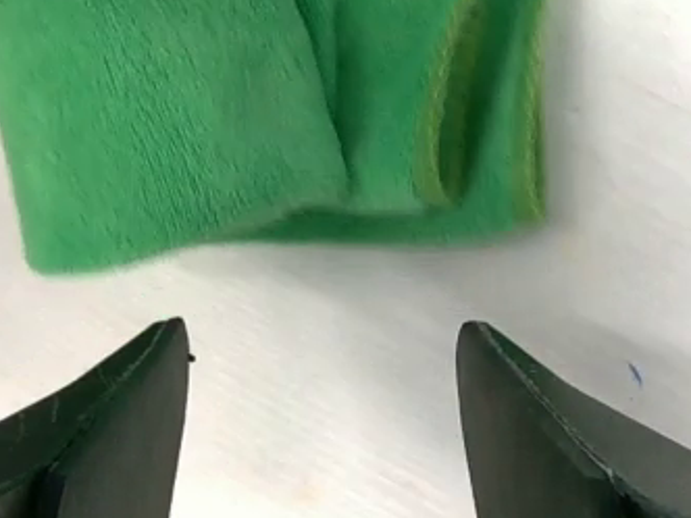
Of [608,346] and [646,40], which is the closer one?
[646,40]

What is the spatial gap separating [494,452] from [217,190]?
0.070 m

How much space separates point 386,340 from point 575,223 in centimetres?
5.5

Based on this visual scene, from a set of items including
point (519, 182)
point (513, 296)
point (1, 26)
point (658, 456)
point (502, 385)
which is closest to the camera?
point (658, 456)

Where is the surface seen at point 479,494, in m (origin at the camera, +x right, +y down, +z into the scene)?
(0.021, 0.037, 0.130)

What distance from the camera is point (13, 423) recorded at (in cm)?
9.5

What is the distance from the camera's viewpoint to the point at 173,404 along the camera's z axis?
0.447 ft

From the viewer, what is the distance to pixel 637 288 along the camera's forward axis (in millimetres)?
183

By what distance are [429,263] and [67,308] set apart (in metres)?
0.109

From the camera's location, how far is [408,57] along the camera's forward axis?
159 mm

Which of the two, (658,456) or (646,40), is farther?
(646,40)

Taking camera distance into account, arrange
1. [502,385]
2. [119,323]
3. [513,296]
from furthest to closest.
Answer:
[119,323]
[513,296]
[502,385]

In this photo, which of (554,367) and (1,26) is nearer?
(1,26)

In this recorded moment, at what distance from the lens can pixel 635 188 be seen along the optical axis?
0.581ft

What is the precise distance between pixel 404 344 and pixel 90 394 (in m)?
0.110

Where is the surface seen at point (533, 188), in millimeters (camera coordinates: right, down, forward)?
(39, -15, 172)

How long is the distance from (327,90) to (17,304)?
0.421ft

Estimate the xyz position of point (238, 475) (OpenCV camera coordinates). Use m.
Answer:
(-0.031, 0.062, 0.234)

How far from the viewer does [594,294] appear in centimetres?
18.7

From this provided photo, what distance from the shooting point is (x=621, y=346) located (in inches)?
7.42

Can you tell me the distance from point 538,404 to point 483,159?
7.9 cm

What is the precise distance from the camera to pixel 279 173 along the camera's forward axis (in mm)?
157

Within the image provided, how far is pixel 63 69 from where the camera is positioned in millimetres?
148
